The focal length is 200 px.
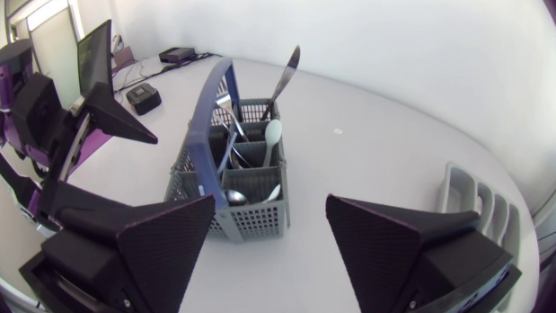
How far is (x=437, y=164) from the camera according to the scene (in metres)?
0.387

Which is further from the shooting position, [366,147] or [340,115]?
[340,115]

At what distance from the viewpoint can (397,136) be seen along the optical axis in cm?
46.1

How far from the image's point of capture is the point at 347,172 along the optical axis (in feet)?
1.286

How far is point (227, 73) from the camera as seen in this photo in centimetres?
31.2

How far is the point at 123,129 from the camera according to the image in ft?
0.499

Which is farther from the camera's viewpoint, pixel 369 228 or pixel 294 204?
pixel 294 204

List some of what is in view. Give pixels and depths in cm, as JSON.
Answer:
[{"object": "spoon", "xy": [273, 132], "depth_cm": 28.1}]

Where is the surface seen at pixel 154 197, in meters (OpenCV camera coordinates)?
(-0.250, 0.087, 0.358)

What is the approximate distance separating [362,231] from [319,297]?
0.783ft

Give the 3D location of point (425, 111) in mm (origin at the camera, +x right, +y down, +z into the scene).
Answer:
(493, -144, 541)

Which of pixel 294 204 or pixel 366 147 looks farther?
pixel 366 147

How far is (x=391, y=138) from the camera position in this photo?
45.6cm

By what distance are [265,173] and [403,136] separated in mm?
403

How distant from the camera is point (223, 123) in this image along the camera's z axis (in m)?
0.330

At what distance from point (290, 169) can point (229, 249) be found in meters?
0.192

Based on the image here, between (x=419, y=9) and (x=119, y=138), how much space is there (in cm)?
98.1

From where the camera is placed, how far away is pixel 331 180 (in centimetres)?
38.1
